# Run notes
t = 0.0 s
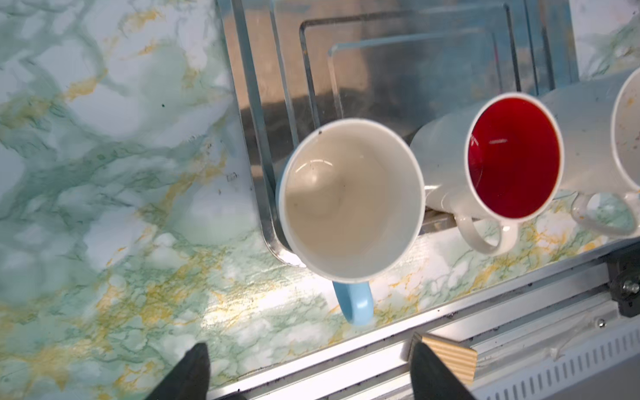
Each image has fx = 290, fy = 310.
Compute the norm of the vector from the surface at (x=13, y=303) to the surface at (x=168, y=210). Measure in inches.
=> Around 4.9 inches
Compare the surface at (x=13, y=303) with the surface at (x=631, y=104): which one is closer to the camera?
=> The surface at (x=13, y=303)
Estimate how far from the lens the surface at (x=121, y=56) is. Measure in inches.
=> Around 8.6 inches
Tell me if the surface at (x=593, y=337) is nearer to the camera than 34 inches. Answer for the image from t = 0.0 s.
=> Yes
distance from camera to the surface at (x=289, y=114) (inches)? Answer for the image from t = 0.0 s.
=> Around 9.9 inches
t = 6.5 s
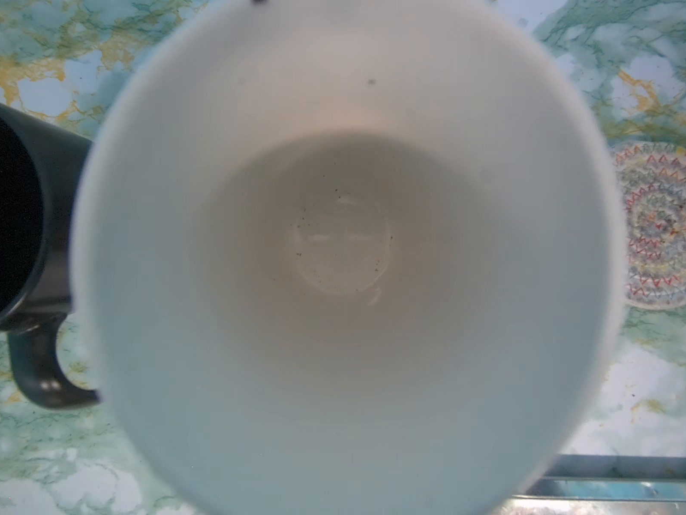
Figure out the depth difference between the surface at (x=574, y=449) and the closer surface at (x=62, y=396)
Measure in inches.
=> Around 3.4 inches
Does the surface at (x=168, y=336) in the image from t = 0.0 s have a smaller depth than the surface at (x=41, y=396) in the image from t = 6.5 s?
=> No
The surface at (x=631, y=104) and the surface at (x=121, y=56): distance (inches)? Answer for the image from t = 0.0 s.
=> Around 16.8 inches
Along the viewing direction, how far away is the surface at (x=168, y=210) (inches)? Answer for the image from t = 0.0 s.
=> Around 9.1 inches
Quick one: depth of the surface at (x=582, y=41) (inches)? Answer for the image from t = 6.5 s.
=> Around 7.7 inches
